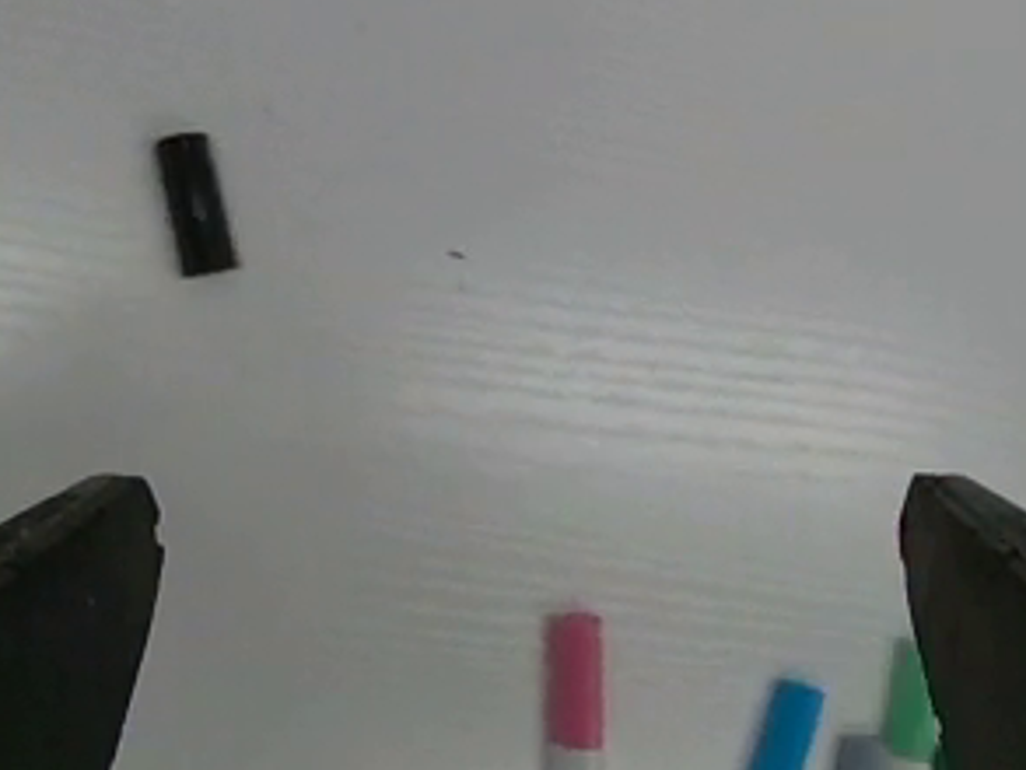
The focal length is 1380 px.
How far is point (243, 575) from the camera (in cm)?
30.0
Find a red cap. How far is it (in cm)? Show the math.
Position in the image: (576, 635)
Edge pixels: (576, 610), (576, 747)
Span in the image = 747 - 610 = 137 px
Physical span: about 3.2 cm
Depth = focal length * physical span / span in the image = 1380 * 3.2 / 137 = 32.2 cm
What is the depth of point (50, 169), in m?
0.287
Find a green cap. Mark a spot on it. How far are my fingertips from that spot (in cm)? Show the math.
Where the fingertips would meet: pixel (526, 497), depth: about 14.9 cm
Green cap: pixel (908, 740), depth: about 35.6 cm
Forward = object depth - fingertip depth = 35.6 - 14.9 = 20.7 cm
Right of the fingertips: about 9.1 cm
Down from the fingertips: about 8.6 cm
Straight-line distance = sqrt(forward^2 + right^2 + down^2) = sqrt(20.7^2 + 9.1^2 + 8.6^2) = 24.2 cm
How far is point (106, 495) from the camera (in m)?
0.137
